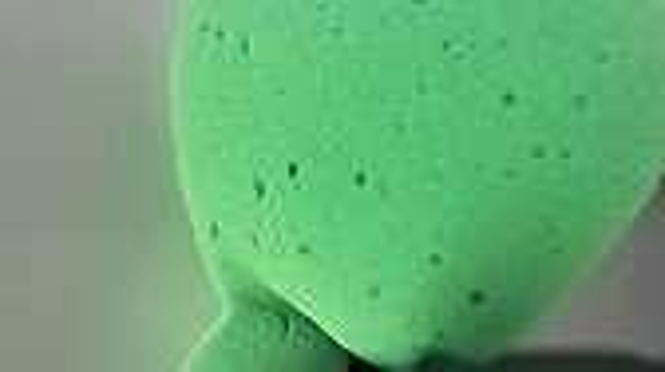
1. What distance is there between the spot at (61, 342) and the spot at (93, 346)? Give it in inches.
0.5 in.
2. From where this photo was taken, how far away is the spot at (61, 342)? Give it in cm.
16.2 cm.
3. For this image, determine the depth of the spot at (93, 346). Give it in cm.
16.5 cm.
